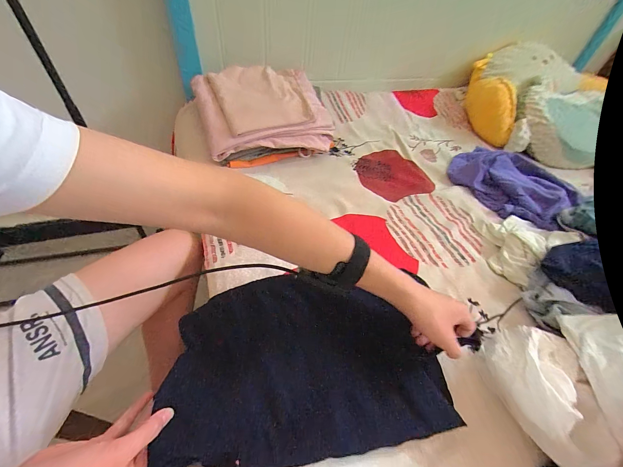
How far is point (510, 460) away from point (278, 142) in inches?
29.02

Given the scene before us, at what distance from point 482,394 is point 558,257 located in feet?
1.03

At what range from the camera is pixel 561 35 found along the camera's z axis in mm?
1143

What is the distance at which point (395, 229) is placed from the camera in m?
0.61

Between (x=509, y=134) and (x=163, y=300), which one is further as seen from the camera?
(x=509, y=134)

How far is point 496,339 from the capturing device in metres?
0.44

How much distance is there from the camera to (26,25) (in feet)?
1.82

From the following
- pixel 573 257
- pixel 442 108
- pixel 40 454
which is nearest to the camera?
pixel 40 454

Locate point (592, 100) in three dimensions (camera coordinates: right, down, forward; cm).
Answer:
(98.6, -46.7, 95.3)

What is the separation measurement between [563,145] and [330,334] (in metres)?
0.95

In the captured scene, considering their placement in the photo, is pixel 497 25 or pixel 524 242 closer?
pixel 524 242

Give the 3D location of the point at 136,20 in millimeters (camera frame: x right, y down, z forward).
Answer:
(-560, -682, 869)

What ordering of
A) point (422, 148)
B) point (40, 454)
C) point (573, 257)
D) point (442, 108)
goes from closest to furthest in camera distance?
1. point (40, 454)
2. point (573, 257)
3. point (422, 148)
4. point (442, 108)

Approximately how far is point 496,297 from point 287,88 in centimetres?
74.6

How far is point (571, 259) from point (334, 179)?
1.657 feet

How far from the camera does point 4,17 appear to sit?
551 millimetres

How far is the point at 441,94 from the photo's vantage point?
3.456 ft

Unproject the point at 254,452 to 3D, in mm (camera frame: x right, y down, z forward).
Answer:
(-67, 257, 318)

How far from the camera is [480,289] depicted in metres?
0.52

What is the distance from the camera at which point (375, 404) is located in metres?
0.35

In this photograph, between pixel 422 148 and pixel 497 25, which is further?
pixel 497 25

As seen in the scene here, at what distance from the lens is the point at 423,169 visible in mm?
801
